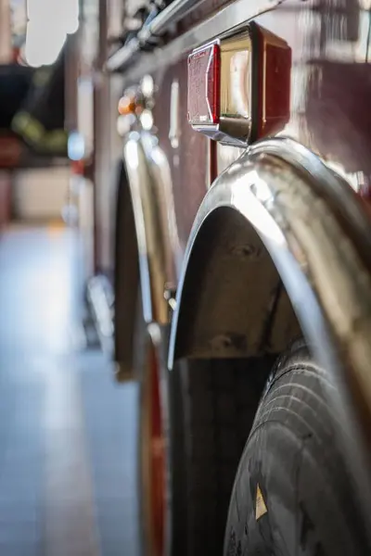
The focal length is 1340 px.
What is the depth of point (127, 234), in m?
3.417
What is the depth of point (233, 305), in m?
2.030
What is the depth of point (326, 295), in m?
1.396
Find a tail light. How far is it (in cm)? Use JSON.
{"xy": [240, 86], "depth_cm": 173.8}
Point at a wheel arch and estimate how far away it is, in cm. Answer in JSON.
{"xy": [142, 243], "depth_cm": 264.1}
